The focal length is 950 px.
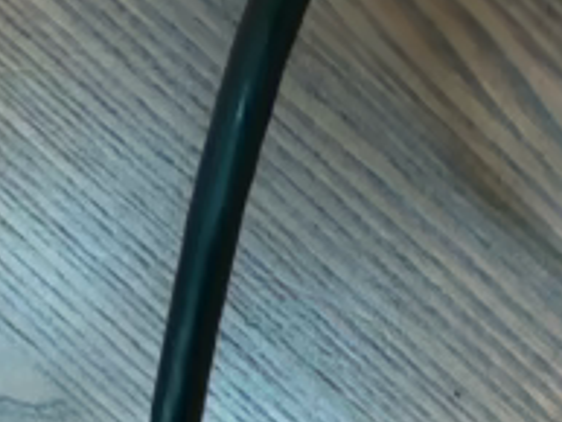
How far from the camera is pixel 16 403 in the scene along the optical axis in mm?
194

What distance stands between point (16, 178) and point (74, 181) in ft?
0.039

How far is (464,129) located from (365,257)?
28 mm

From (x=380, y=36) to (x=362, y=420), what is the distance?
0.236ft

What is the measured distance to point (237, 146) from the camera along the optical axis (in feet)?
0.282

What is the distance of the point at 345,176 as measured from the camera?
0.164 meters

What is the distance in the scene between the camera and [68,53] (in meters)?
0.166

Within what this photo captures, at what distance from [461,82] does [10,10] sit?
3.10 inches

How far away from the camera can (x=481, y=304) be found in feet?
0.548

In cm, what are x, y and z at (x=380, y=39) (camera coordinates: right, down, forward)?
(1.5, -2.8, 15.5)

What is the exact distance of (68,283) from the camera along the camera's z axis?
182 mm

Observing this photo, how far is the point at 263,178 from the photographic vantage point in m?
0.167

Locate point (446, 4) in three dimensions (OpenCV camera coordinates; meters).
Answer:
(0.025, -0.032, 0.151)

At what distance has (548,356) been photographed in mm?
168

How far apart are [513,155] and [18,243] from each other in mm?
93

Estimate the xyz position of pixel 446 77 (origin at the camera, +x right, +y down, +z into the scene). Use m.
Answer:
(0.026, -0.021, 0.155)

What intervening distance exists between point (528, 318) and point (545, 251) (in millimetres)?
13

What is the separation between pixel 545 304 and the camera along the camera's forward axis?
0.541ft
